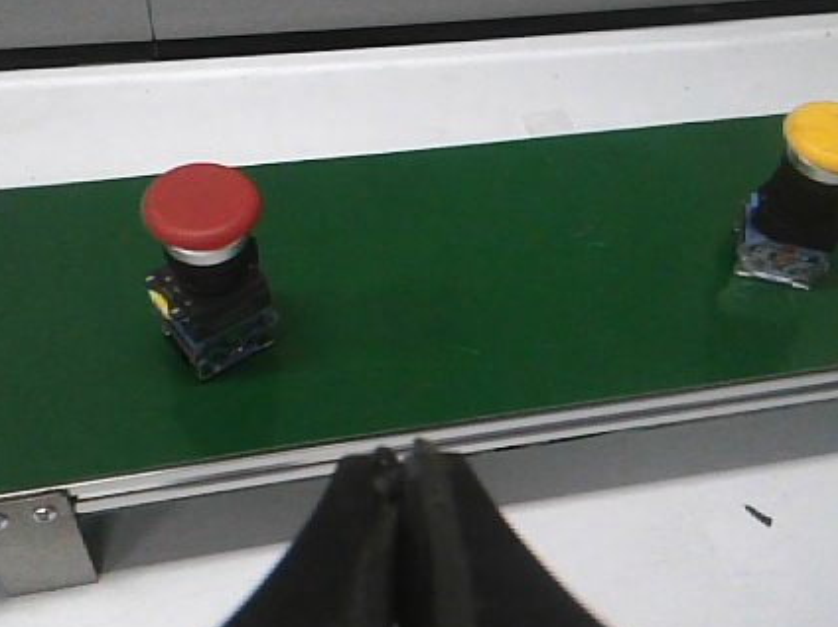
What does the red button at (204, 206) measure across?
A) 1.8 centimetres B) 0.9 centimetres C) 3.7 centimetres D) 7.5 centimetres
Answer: C) 3.7 centimetres
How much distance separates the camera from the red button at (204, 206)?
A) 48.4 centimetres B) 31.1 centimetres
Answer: B) 31.1 centimetres
